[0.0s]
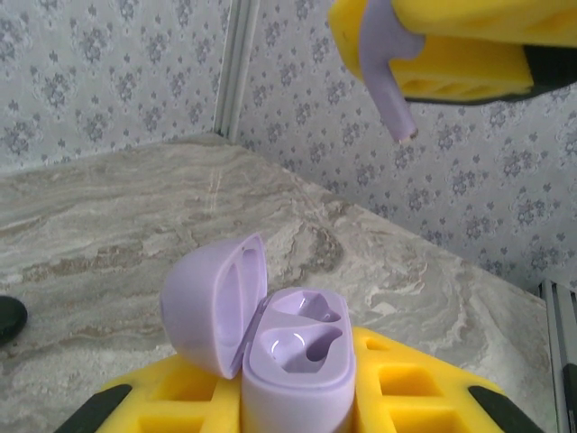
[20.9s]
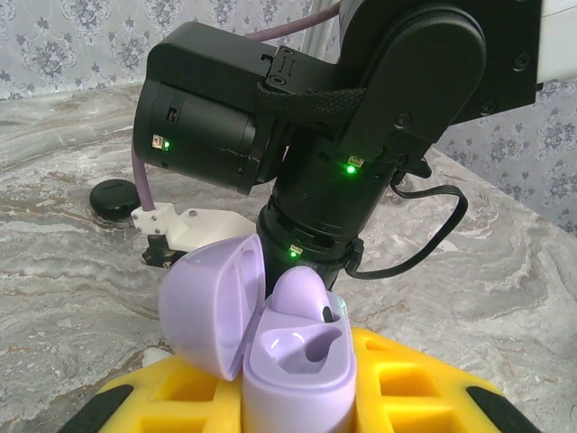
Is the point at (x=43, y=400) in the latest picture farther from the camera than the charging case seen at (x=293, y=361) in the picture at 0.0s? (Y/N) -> Y
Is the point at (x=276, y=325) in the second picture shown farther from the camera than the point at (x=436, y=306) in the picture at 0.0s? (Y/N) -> N
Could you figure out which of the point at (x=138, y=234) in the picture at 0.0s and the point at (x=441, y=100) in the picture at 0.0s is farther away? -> point at (x=138, y=234) in the picture at 0.0s
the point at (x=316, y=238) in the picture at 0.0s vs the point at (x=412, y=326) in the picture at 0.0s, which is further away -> point at (x=316, y=238) in the picture at 0.0s
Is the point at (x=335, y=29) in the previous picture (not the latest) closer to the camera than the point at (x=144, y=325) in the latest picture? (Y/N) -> Y
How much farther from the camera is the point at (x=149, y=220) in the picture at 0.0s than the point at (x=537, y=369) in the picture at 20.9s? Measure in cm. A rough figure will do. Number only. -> 12
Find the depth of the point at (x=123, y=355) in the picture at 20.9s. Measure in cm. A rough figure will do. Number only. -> 27
